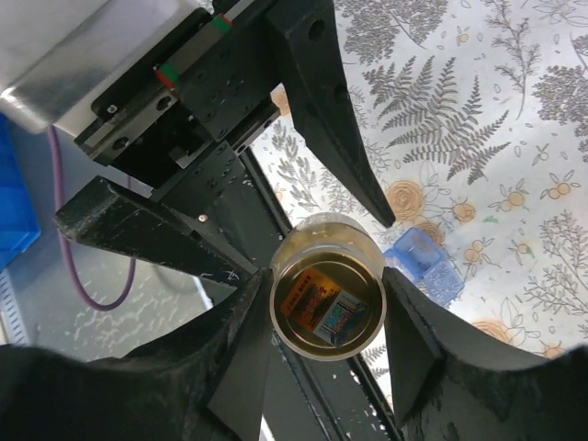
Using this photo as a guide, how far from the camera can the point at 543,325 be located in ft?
1.011

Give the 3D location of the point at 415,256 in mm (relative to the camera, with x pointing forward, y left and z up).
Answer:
(350, -110, -33)

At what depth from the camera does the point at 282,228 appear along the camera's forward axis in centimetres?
43.6

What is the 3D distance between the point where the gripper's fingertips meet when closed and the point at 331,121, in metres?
0.064

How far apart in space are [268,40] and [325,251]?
3.11 inches

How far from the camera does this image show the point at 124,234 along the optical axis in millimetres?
140

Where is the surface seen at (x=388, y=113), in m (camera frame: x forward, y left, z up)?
(0.385, -0.093, 0.105)

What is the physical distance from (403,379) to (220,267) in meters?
0.096

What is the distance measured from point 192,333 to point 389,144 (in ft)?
1.086

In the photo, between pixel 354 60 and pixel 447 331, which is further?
pixel 354 60

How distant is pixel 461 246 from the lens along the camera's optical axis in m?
0.344

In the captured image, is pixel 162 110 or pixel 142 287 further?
pixel 142 287

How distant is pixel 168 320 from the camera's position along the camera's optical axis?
0.503 metres

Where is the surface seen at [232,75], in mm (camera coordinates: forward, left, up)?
(147, 22, 52)

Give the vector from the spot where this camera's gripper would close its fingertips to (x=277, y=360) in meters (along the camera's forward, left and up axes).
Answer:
(0.275, 0.030, -0.129)

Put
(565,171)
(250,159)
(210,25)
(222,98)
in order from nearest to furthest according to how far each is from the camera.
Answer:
1. (210,25)
2. (222,98)
3. (565,171)
4. (250,159)

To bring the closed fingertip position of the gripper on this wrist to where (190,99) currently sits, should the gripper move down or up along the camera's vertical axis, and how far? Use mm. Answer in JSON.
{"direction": "up", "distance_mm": 61}

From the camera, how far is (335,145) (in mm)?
174

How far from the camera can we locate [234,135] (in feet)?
0.679

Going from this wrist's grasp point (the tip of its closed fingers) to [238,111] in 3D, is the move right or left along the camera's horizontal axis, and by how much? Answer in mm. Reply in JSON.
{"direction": "left", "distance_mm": 36}

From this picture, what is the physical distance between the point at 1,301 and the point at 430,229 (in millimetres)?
700

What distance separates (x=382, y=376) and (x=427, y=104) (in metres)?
0.262

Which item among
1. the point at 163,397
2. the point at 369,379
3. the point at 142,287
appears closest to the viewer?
the point at 163,397

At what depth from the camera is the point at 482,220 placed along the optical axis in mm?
336

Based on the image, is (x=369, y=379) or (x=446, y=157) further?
(x=369, y=379)

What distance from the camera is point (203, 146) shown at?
0.180 m

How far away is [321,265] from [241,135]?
0.337 ft
